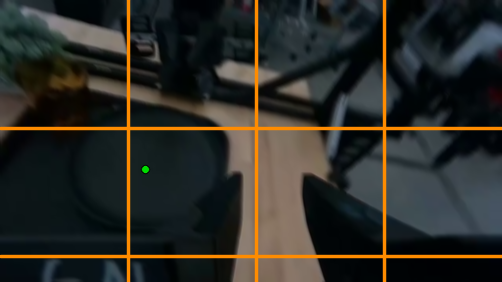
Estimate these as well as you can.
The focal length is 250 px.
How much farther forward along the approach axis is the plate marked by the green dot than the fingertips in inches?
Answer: 11.7 inches more.
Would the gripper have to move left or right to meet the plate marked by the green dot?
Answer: Left, as far as I can tell.
